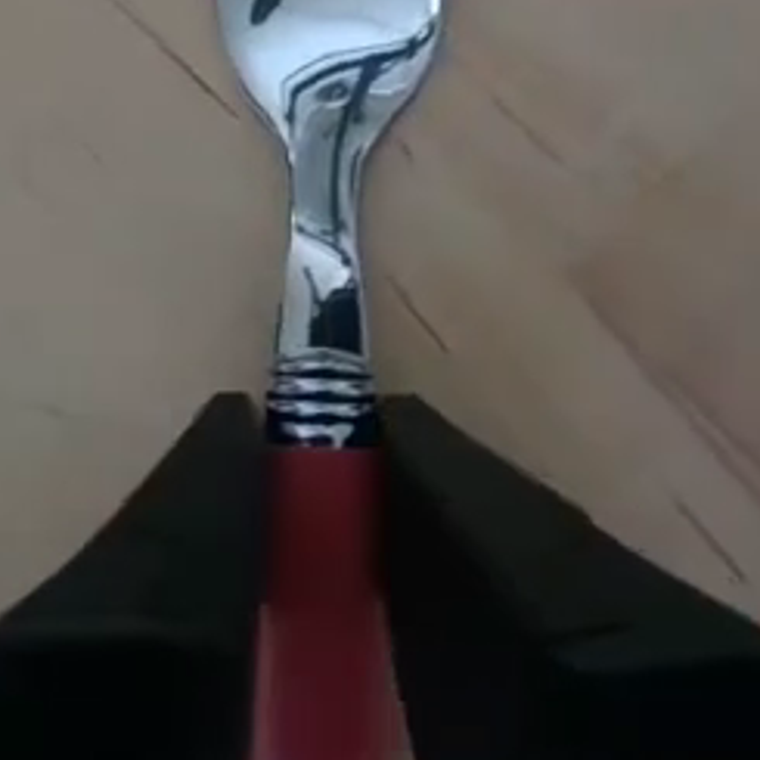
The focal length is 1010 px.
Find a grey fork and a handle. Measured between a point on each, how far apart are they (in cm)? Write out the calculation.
Grey fork: pixel (327, 7), depth ≈ 9.9 cm
Handle: pixel (321, 628), depth ≈ 9.4 cm
Difference in the image plane ≈ 5.9 cm
Depth difference = 9.9 − 9.4 = 0.5 cm
Distance = √(difference in the image plane² + depth difference²) = √(5.9² + 0.5²) = 5.9 cm
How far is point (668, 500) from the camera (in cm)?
9.5
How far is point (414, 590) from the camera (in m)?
0.086
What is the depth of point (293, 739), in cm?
9.4
